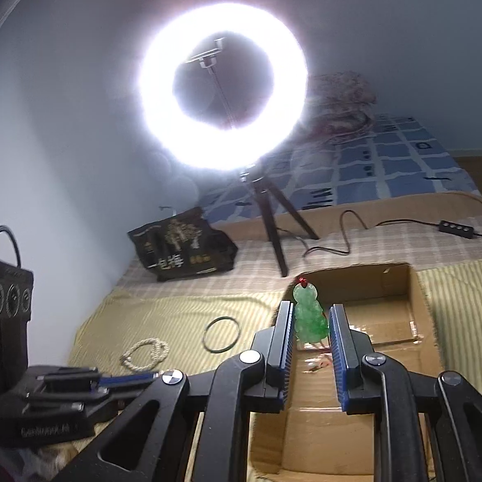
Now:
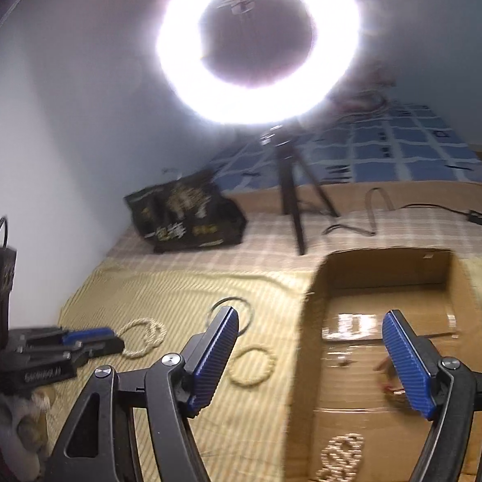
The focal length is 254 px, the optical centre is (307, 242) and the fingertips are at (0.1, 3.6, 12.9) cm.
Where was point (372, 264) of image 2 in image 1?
[337, 281]
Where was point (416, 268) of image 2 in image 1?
[379, 282]
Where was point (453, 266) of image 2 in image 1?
[412, 278]
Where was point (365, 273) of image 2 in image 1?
[332, 289]
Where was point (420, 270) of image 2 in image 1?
[382, 283]
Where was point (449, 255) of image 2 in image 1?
[408, 268]
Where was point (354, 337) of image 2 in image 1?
[325, 346]
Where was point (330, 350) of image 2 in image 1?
[303, 358]
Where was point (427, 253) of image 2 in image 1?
[386, 268]
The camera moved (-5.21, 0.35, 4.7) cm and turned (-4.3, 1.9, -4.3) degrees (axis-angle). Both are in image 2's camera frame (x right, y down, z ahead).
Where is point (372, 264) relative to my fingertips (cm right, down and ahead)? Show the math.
Same point in image 1: (337, 281)
Lens distortion: small
Without the rotation = (337, 281) rotated by (4.3, -1.9, 4.3) degrees = (326, 263)
Disparity in x = 326 − 372 = -46 px
Pixels from centre = 326 − 307 = 19 px
Depth = (focal length × move right − pixels from centre × move ahead) / disparity = (254 × (-5.21) − 19 × 4.7) / (-46) = (-1323.34 − 89.3) / (-46) = -1412.64 / (-46) = 30.7 cm
Right of the camera = (x − centre x) × depth / focal length = (372 − 307) × 30.7 / 254 = 7.9 cm
Down from the camera = (y − centre y) × depth / focal length = (264 − 242) × 30.7 / 254 = 2.7 cm
From the fingertips = (right, down, depth) − fingertips = (7.9, 2.7, 30.7) − (0.1, 3.6, 12.9) = (7.8, -0.9, 17.8) cm
Would closing now pinch that exact spot? no
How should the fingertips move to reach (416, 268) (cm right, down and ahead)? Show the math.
Same point in image 1: (379, 282)
Lens distortion: too large to triangulate
Depth by eye ≈ 29.3 cm
Right of the camera ≈ 13.5 cm
Down from the camera ≈ 3.2 cm
From the fingertips = (right, down, depth) − fingertips = (13.5, 3.2, 29.3) − (0.1, 3.6, 12.9) = (13.4, -0.4, 16.4) cm
Would closing now pinch that exact spot? no
